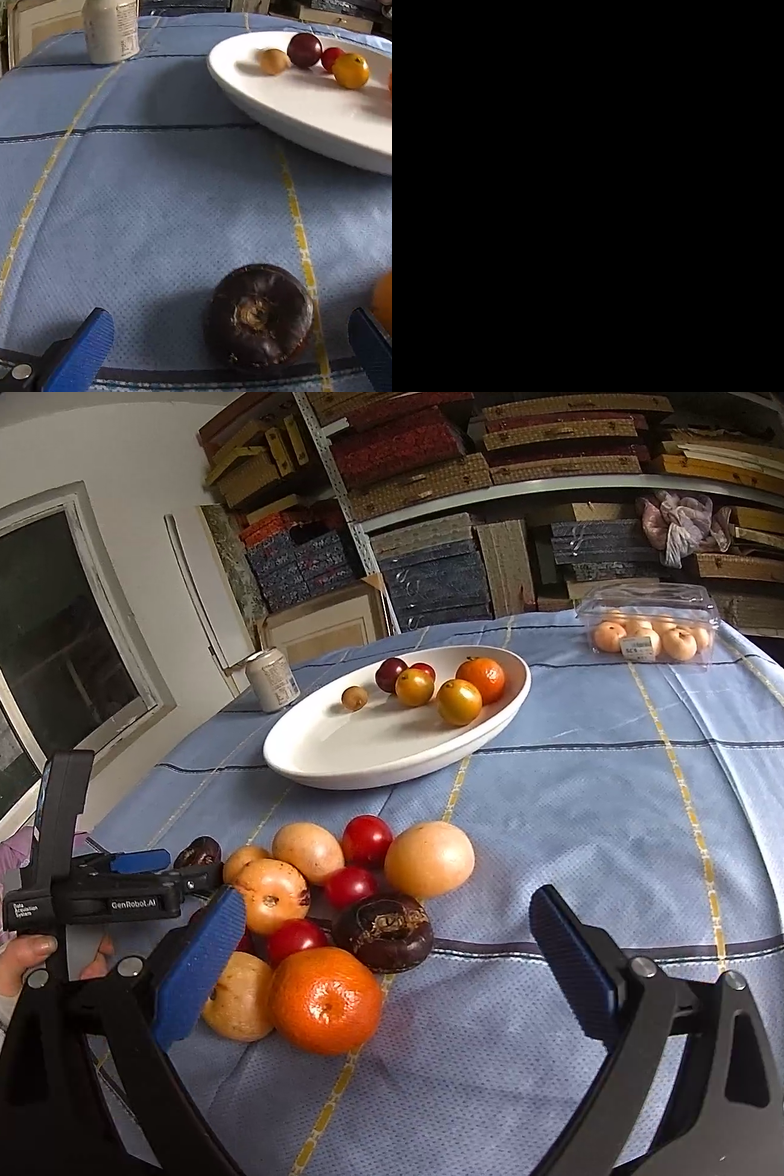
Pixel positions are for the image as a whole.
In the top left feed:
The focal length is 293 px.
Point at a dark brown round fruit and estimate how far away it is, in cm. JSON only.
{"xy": [259, 322], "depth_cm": 10.0}
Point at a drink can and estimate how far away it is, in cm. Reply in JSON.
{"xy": [112, 27], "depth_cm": 24.8}
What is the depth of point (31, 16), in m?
0.796
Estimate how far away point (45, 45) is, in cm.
34.2
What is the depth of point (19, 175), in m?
0.165
